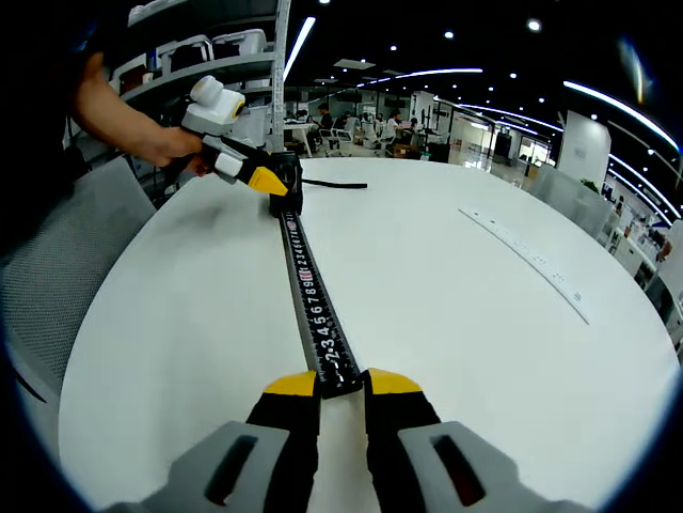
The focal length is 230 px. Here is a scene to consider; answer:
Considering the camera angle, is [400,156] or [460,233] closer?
[460,233]

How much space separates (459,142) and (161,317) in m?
6.23

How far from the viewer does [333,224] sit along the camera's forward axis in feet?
0.95

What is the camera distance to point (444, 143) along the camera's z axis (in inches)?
173.65

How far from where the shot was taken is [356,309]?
178 mm

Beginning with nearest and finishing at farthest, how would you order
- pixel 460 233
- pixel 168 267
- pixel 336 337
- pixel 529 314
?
1. pixel 336 337
2. pixel 529 314
3. pixel 168 267
4. pixel 460 233

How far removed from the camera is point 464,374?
0.13 m

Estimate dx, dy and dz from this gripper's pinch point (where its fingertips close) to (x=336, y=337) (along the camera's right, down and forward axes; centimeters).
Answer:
(-1.0, -1.6, 1.1)

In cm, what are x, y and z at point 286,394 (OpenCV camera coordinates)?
(-2.4, 5.2, 7.8)

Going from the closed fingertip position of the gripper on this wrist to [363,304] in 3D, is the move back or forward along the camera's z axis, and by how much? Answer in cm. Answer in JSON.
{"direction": "forward", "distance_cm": 5.8}

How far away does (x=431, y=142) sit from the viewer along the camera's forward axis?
419.1cm

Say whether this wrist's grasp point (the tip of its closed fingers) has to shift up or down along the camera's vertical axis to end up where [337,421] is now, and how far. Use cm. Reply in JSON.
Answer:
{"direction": "down", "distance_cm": 2.8}

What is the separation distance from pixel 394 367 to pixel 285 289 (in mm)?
111

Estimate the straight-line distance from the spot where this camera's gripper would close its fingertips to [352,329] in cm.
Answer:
3.9

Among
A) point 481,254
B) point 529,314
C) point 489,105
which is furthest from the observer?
point 489,105

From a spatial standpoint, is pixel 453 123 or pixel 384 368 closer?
pixel 384 368

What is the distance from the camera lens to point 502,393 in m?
0.11

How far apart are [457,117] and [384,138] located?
2.28 metres

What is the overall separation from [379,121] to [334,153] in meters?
1.65

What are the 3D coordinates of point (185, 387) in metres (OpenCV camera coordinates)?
(-0.109, 0.083, 0.107)

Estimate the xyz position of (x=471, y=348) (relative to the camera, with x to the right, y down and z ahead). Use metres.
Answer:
(0.097, 0.065, 0.147)

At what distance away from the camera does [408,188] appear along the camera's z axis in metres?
0.44

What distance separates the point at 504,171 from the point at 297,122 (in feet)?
16.24

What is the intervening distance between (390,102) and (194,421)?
266.82 inches

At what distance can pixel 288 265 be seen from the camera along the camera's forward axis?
21.2 centimetres

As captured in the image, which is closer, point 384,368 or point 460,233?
point 384,368

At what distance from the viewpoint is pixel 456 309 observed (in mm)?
181
